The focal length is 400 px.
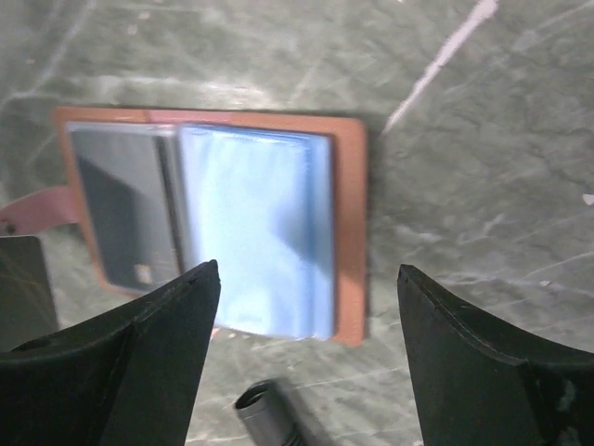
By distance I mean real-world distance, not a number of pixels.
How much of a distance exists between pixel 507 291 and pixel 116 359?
139mm

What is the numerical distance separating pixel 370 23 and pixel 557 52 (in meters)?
0.06

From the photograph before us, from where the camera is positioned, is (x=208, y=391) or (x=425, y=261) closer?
(x=425, y=261)

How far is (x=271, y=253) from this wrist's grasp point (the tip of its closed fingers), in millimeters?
34

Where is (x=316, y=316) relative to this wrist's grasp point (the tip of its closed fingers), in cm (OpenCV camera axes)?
(0.6, 2.4, 3.4)

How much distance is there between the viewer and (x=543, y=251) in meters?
0.14

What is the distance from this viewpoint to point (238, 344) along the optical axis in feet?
0.73

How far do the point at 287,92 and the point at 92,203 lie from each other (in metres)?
0.13

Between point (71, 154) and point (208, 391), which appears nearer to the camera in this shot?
point (71, 154)

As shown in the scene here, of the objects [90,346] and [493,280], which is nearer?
[90,346]

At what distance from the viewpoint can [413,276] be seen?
0.12 metres

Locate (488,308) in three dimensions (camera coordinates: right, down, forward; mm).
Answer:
(78, 35, 159)

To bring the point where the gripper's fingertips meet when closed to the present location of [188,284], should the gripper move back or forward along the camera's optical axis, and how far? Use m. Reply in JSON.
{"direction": "back", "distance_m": 0.031}

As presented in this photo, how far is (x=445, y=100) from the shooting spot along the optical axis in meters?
0.14

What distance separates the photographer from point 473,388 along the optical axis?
0.234ft

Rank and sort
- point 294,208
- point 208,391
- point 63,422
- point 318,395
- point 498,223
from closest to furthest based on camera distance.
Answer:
point 63,422, point 498,223, point 294,208, point 318,395, point 208,391

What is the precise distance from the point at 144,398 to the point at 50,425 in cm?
3.0

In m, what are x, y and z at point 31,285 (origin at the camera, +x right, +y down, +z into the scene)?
(-0.117, 0.028, 0.185)

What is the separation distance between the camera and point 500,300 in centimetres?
15.6

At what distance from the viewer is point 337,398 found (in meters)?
0.21

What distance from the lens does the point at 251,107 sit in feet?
0.55

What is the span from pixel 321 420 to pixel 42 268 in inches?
6.24

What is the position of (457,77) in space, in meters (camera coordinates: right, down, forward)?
(0.055, -0.050, 0.133)

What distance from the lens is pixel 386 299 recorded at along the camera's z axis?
0.18 metres

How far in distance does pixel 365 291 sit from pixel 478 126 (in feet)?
0.27

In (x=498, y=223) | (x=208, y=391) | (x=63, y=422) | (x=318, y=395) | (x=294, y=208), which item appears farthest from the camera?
(x=208, y=391)

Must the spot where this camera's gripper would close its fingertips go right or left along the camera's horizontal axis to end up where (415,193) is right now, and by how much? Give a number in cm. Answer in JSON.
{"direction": "right", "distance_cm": 4.2}
